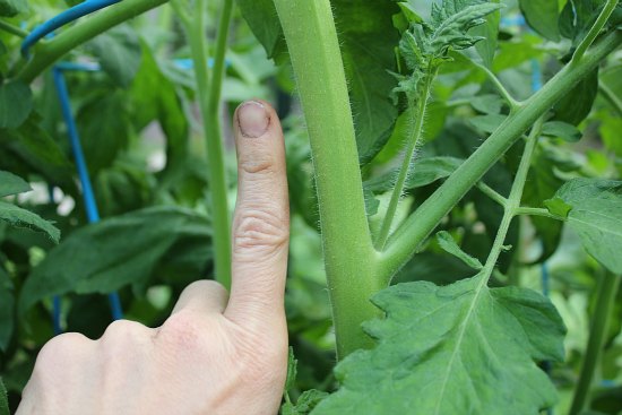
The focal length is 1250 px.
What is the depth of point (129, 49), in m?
0.559
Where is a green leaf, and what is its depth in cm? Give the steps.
Location: (117, 252)
Endpoints: (22, 288), (207, 221)
Apparent size = sqrt((207 - 22)**2 + (288 - 221)**2) = 197 px
True size ~ 9.1 cm
Depth = focal length * true size / apparent size = 1250 * 9.1 / 197 = 57.7 cm
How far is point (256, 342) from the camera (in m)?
0.388
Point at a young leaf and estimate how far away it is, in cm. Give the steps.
Location: (456, 250)
Endpoints: (437, 233), (481, 268)
Apparent size = sqrt((481 - 437)**2 + (268 - 233)**2) = 56 px
True size ~ 1.8 cm
Depth = focal length * true size / apparent size = 1250 * 1.8 / 56 = 40.2 cm
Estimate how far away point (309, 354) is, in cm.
63.6
